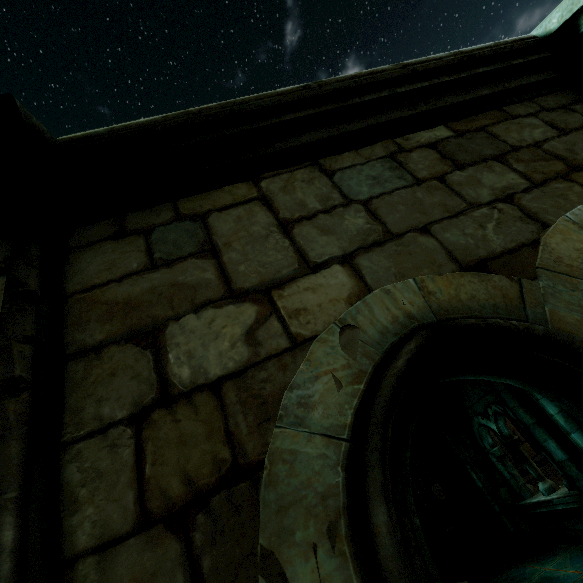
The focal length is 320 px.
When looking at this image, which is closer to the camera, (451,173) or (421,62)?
(451,173)

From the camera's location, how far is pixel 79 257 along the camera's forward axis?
1.44m

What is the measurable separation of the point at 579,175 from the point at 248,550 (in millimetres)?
2166

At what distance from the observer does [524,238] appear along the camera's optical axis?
1370mm

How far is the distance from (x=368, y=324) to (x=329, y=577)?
692mm

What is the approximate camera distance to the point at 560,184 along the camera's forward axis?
5.15 ft

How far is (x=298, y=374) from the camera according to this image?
3.43 ft

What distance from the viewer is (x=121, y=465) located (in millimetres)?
921

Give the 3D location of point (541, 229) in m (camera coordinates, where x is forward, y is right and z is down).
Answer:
(1.40, 1.12, -0.28)

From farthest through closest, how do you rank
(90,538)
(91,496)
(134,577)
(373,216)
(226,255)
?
(373,216)
(226,255)
(91,496)
(90,538)
(134,577)

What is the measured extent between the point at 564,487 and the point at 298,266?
30.9 feet

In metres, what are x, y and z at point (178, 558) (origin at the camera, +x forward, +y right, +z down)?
(0.79, -0.27, 0.64)

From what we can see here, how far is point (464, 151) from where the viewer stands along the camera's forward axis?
180 cm

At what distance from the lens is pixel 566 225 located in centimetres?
138

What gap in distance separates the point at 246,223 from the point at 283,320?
582 mm

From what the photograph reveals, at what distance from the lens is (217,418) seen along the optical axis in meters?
0.98

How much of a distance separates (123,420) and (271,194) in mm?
1177

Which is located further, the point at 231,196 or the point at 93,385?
the point at 231,196

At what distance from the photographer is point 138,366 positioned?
1.10 m

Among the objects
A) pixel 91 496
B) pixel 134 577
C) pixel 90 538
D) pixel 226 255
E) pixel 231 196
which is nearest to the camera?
pixel 134 577

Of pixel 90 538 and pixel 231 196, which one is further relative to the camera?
pixel 231 196

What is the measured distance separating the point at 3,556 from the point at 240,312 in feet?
2.64

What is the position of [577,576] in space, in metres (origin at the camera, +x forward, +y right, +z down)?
(5.82, 5.18, 5.16)
